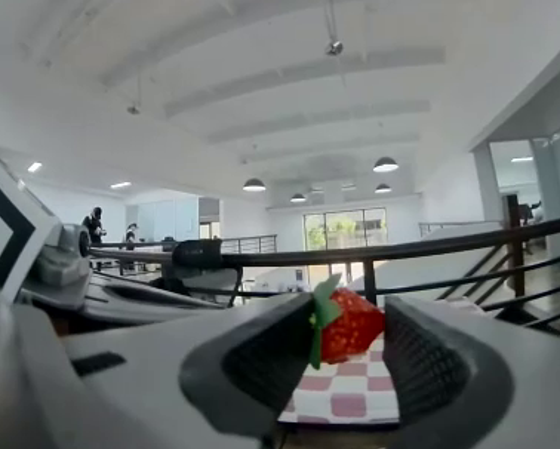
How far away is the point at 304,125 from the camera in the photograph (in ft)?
15.164

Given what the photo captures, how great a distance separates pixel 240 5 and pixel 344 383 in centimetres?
336.9

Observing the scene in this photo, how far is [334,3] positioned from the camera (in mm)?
1690

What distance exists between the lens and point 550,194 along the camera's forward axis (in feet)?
6.443

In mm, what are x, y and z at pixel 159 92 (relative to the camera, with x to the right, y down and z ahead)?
(-2480, -2364, 3866)

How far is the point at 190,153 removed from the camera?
5758 millimetres

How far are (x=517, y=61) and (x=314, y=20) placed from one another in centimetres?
242.7

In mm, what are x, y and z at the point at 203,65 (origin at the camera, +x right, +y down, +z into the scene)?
(-1394, -2449, 3164)

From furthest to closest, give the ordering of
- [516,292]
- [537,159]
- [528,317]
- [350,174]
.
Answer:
[350,174] > [537,159] > [516,292] > [528,317]

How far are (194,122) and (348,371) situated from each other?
5.643 meters

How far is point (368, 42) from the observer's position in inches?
93.90

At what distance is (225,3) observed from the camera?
1.938 metres

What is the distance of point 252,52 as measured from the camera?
2837 mm

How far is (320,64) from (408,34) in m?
1.465

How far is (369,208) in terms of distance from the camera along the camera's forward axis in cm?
689.8

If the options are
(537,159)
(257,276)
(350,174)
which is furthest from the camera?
(257,276)

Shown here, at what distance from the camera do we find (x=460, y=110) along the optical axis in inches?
91.10

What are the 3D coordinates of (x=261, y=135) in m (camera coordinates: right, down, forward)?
(-0.522, -2.116, 5.270)

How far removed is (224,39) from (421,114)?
4126 millimetres

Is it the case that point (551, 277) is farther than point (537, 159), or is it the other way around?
point (537, 159)

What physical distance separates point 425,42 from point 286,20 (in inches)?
82.08

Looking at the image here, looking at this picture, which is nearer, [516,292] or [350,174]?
[516,292]
